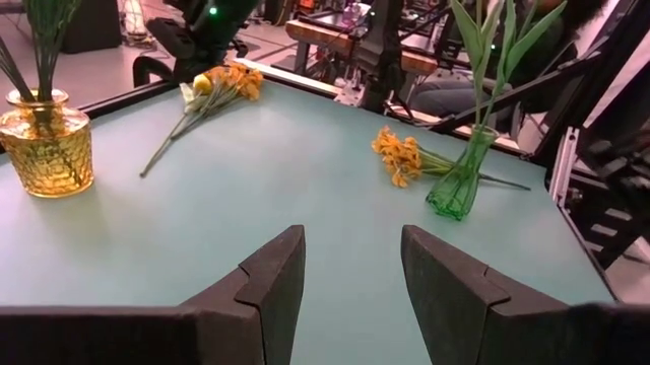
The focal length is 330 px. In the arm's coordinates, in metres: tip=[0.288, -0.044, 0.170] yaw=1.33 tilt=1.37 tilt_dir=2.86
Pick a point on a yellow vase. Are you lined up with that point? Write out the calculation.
Yellow vase: at (44, 127)
Spot straight below the gripper: below the picture
Gap right in the picture ≈ -0.268 m
Gap up in the picture ≈ 0.211 m
Picture right, in the arm's axes = (cos(yaw), sin(yaw)) = (cos(1.33), sin(1.33)) = (0.238, 0.971)
Picture up, in the arm's axes = (-sin(yaw), cos(yaw)) = (-0.971, 0.238)
Move = gap right · picture right + gap up · picture up = -0.268 · (0.238, 0.971) + 0.211 · (-0.971, 0.238) = (-0.269, -0.210) m
Target = tip + move = (0.288, -0.044) + (-0.269, -0.210) = (0.019, -0.254) m
Length of the move = √((-0.269)² + (-0.210)²) = 0.341 m
Lined up (within 0.02 m)? 0.341 ≥ 0.02, so no
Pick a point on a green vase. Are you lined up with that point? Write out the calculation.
Green vase: at (452, 194)
Spot straight below the gripper: below the picture
Gap right in the picture ≈ 0.201 m
Gap up in the picture ≈ 0.311 m
Picture right, in the arm's axes = (cos(yaw), sin(yaw)) = (cos(1.33), sin(1.33)) = (0.238, 0.971)
Picture up, in the arm's axes = (-sin(yaw), cos(yaw)) = (-0.971, 0.238)
Move = gap right · picture right + gap up · picture up = 0.201 · (0.238, 0.971) + 0.311 · (-0.971, 0.238) = (-0.254, 0.269) m
Target = tip + move = (0.288, -0.044) + (-0.254, 0.269) = (0.034, 0.225) m
Length of the move = √((-0.254)² + 0.269²) = 0.370 m
Lined up (within 0.02 m)? 0.370 ≥ 0.02, so no
